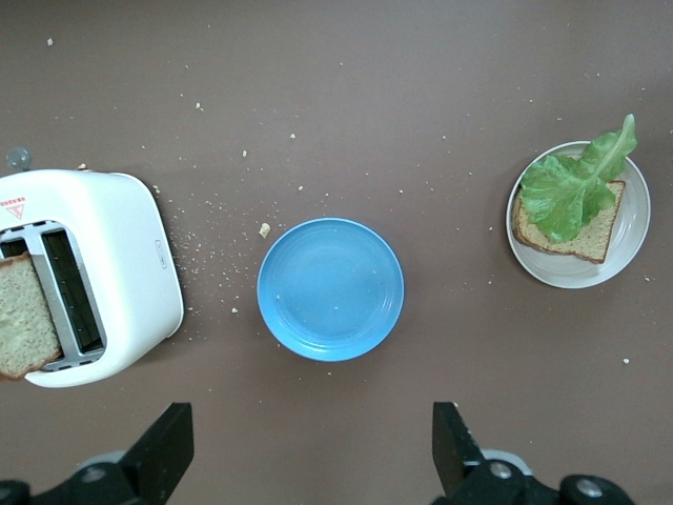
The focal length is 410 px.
[INFO] the blue plate width across: 0.20 meters.
[INFO] shallower of the green lettuce leaf and the white toaster: The white toaster.
